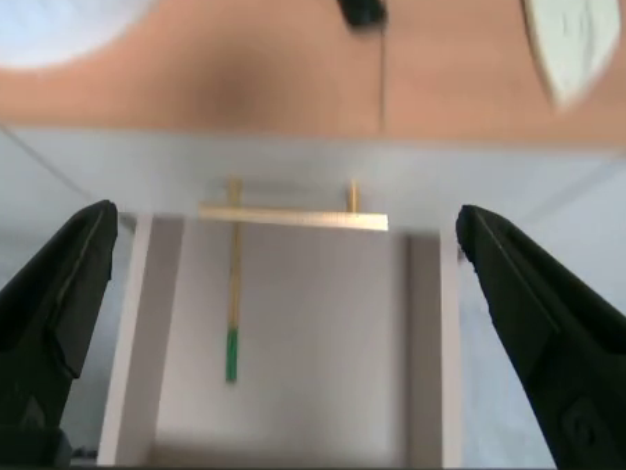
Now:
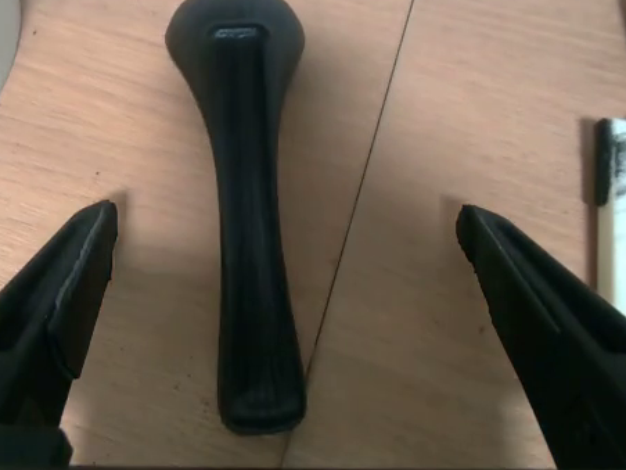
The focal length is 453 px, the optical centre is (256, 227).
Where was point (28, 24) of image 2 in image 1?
out of view
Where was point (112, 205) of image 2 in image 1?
on the gripper
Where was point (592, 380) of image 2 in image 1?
on the gripper
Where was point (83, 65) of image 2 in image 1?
out of view
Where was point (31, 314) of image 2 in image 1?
on the gripper
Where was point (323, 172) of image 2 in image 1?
out of view
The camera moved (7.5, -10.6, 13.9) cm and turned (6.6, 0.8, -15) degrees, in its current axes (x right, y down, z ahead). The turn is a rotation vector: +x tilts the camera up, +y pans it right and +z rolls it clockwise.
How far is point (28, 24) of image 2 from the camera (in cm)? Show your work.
Match in image 1: out of view, so can't triangulate
Estimated depth ≈ 15.6 cm
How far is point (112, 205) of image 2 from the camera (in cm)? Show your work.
Match in image 1: it moves with the camera, so can't triangulate
Estimated depth ≈ 12.1 cm
